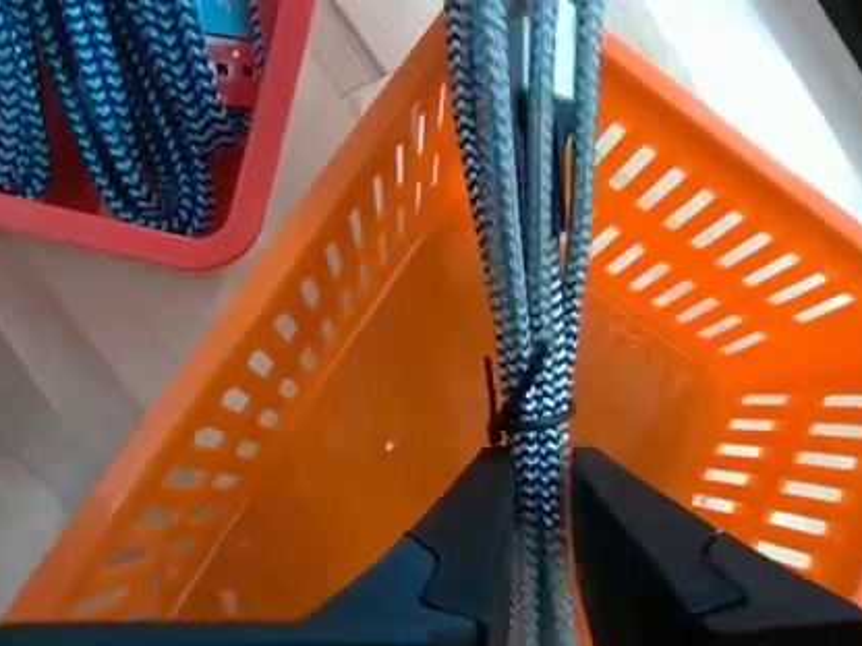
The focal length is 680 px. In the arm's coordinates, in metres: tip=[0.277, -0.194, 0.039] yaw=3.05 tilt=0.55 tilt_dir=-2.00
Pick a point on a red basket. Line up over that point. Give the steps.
Red basket: pixel (210, 251)
Going straight down, the gripper lands at: (554, 484)
Gap right in the image ≈ -0.053 m
Gap up in the image ≈ 0.030 m
Image right, in the arm's axes = (cos(yaw), sin(yaw)) = (cos(3.05), sin(3.05)) = (-0.996, 0.091)
Image up, in the arm's axes = (-sin(yaw), cos(yaw)) = (-0.091, -0.996)
Move = gap right × image right + gap up × image up = -0.053 × (-0.996, 0.091) + 0.030 × (-0.091, -0.996) = (0.050, -0.035) m
Target = tip + move = (0.277, -0.194) + (0.050, -0.035) = (0.327, -0.229) m
Distance to move = √(0.050² + (-0.035)²) = 0.061 m
Lined up before the move (within 0.02 m)? 0.061 ≥ 0.02, so no
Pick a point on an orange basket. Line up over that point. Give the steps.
Orange basket: pixel (776, 342)
Going straight down, the gripper lands at: (554, 484)
Gap right in the image ≈ 0.057 m
Gap up in the image ≈ 0.030 m
Image right, in the arm's axes = (cos(yaw), sin(yaw)) = (cos(3.05), sin(3.05)) = (-0.996, 0.091)
Image up, in the arm's axes = (-sin(yaw), cos(yaw)) = (-0.091, -0.996)
Move = gap right × image right + gap up × image up = 0.057 × (-0.996, 0.091) + 0.030 × (-0.091, -0.996) = (-0.060, -0.025) m
Target = tip + move = (0.277, -0.194) + (-0.060, -0.025) = (0.217, -0.219) m
Distance to move = √((-0.060)² + (-0.025)²) = 0.065 m
Lined up before the move (within 0.02 m)? 0.065 ≥ 0.02, so no
